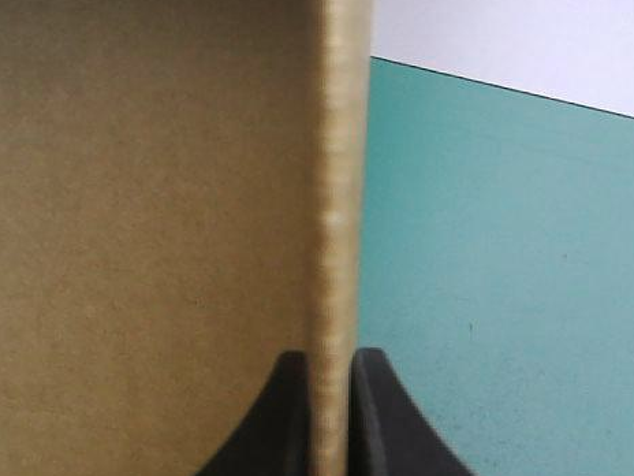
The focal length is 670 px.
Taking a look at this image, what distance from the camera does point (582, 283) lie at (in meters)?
0.48

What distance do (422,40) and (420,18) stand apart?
19 millimetres

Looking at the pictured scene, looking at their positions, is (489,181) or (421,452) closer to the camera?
(421,452)

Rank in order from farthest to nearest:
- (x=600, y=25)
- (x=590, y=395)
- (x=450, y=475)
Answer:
(x=600, y=25) > (x=590, y=395) > (x=450, y=475)

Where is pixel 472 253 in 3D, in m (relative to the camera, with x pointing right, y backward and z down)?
(0.115, -0.502, 0.012)

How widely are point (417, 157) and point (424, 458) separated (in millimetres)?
478

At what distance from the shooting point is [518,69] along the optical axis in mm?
584

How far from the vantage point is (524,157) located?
0.54m

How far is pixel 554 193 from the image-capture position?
1.693 feet

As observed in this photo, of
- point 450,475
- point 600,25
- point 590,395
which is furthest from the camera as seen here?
point 600,25

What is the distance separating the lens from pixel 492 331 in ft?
1.54

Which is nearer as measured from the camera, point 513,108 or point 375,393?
point 375,393

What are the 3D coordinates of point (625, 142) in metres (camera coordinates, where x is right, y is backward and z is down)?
(0.242, -0.530, -0.075)

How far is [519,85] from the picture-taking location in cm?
58.9

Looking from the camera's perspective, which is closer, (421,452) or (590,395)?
(421,452)

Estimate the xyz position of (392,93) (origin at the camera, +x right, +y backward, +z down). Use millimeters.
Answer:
(66, -584, -126)

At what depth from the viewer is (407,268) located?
1.648 feet

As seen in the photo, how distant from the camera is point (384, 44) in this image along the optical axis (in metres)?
0.62

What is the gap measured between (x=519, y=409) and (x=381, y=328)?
10.5cm

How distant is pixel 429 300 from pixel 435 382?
0.197 ft

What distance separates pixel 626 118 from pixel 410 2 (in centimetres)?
20.7

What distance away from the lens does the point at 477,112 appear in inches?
22.12
